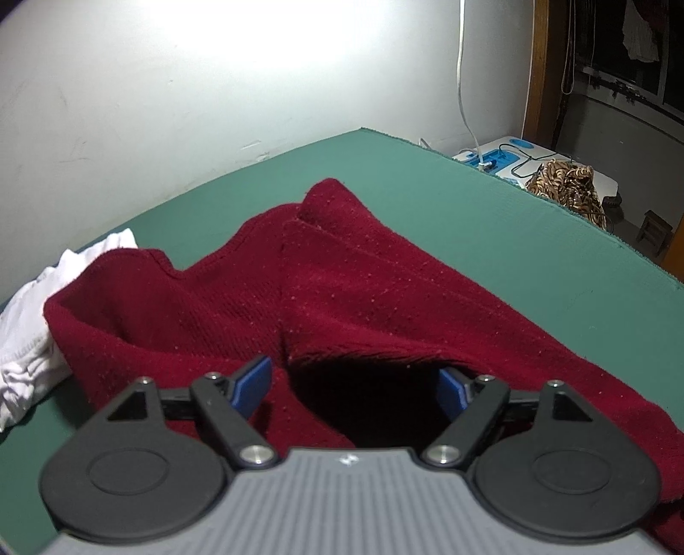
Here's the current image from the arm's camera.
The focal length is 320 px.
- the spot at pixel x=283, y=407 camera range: 150 millimeters
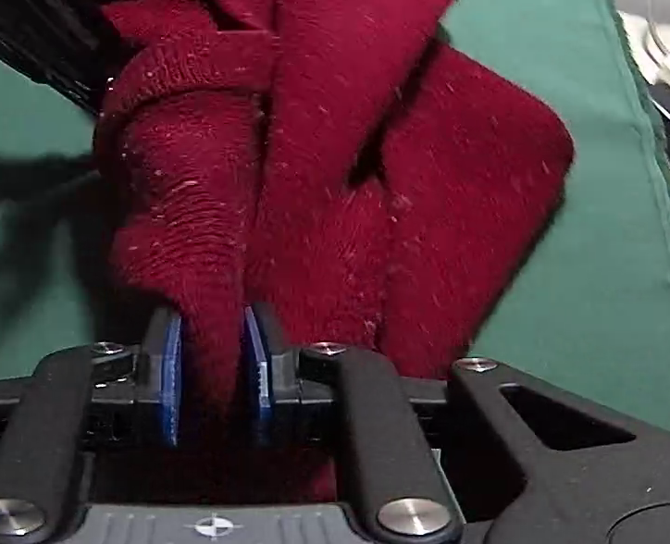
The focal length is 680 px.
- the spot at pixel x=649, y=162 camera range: 317 millimeters
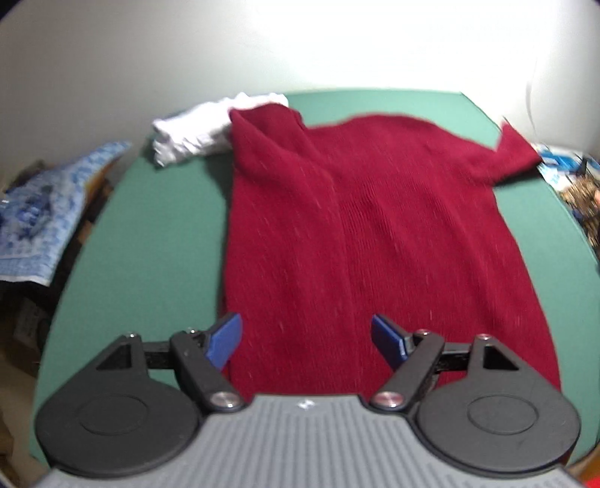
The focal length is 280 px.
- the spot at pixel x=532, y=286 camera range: 219 millimeters
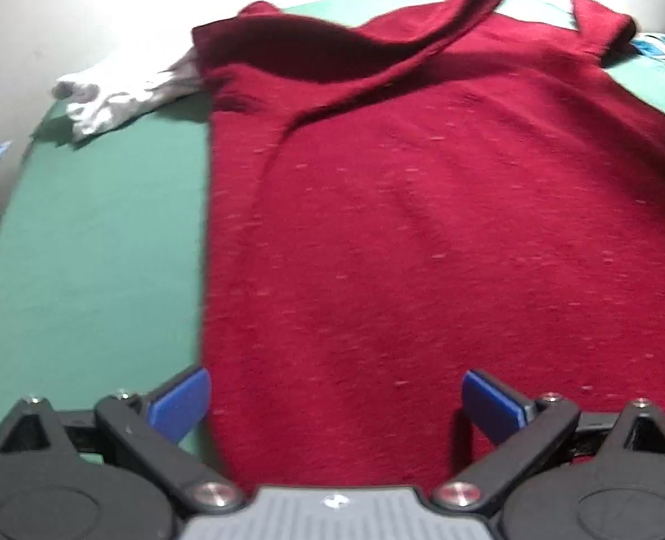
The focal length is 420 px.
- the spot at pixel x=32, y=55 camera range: 458 millimeters
